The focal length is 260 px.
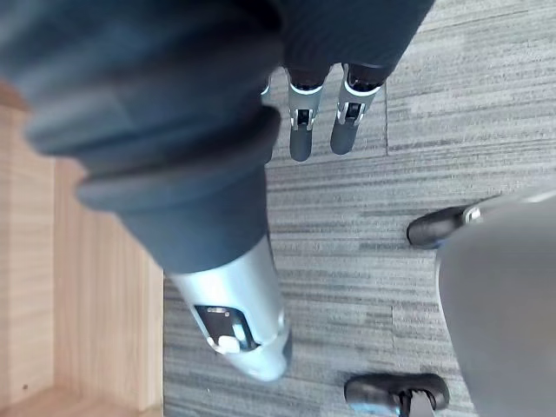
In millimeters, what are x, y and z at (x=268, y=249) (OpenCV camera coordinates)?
(0, 9, 77)

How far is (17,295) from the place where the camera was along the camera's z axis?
70.4 centimetres

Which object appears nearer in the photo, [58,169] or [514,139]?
[514,139]

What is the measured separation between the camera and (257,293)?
0.080 meters

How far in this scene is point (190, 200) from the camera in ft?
0.171

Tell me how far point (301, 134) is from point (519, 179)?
1.688ft

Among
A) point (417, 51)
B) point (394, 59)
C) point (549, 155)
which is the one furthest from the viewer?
point (417, 51)

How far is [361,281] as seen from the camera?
554 mm

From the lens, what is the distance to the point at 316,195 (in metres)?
0.591

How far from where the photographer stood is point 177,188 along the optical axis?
0.050 meters

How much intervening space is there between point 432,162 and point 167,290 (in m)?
0.714

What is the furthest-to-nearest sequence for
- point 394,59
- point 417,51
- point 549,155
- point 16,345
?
point 16,345
point 417,51
point 549,155
point 394,59

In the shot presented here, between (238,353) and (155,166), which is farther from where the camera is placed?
(238,353)

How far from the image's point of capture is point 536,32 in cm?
45.7

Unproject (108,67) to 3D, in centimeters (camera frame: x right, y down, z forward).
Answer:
(-2.4, -2.3, 4.0)

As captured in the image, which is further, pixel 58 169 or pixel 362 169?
pixel 58 169

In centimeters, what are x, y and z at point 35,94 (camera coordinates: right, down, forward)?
(-4.6, -2.4, 5.2)

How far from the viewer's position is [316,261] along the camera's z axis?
589mm

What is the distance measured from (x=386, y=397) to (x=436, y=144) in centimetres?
49.3

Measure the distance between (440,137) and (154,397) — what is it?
918 mm

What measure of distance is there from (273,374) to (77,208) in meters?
0.857

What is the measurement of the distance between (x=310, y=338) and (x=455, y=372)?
0.915 feet

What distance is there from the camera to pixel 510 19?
0.472 meters
